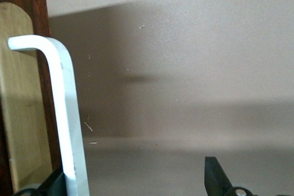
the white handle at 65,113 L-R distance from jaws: 4.0 cm to the left
